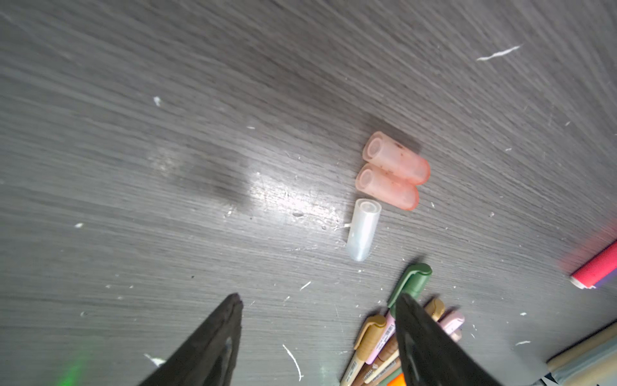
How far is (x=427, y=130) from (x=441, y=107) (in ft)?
0.04

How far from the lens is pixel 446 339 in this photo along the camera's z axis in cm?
6.8

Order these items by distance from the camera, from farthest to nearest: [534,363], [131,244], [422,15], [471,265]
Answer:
[534,363]
[471,265]
[131,244]
[422,15]

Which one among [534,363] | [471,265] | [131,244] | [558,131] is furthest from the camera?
[534,363]

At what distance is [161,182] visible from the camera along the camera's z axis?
0.337 ft

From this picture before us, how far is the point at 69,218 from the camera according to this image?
0.333 ft

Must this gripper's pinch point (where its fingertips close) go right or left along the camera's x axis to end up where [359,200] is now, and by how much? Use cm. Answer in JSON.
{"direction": "right", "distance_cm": 2.7}

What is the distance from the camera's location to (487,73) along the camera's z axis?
0.369ft

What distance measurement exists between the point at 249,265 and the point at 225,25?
12.1cm

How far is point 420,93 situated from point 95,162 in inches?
6.03

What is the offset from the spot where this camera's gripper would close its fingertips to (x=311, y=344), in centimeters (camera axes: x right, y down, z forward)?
(-0.4, 9.2, 11.0)

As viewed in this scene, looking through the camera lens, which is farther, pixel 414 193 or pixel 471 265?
pixel 471 265

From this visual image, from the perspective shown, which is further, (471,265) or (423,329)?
(471,265)

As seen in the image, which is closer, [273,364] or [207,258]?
[207,258]

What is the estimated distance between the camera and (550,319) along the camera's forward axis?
32.1cm

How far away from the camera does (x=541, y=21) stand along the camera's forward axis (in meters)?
0.11

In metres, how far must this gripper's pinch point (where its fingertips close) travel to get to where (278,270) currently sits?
0.06

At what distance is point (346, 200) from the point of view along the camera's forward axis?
13.2cm

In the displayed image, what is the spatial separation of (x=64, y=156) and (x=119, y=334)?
4.76 inches

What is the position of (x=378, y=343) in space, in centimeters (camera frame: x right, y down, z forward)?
(6.1, 14.5, 21.0)

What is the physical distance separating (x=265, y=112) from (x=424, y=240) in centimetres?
14.6

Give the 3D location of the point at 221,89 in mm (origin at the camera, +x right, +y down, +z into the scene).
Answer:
(-40, -37, 90)

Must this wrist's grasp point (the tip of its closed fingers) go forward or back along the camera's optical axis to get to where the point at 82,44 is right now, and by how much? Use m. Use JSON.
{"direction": "back", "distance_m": 0.019}

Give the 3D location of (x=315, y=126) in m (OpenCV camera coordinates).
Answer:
(-0.001, -0.026, 0.106)

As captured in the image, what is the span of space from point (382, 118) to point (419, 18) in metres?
0.04

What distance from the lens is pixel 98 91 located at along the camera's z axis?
0.268ft

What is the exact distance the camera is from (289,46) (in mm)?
88
